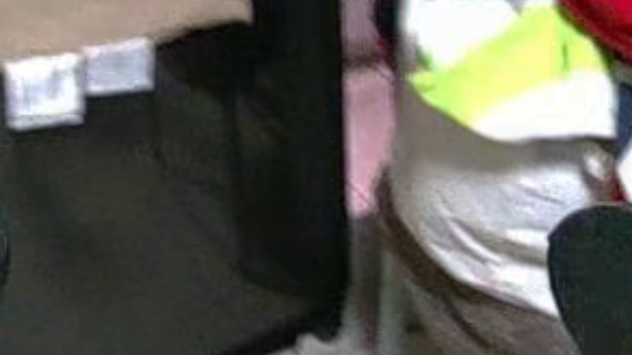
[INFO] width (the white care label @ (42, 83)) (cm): 7.4
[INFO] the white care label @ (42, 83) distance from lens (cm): 84.1
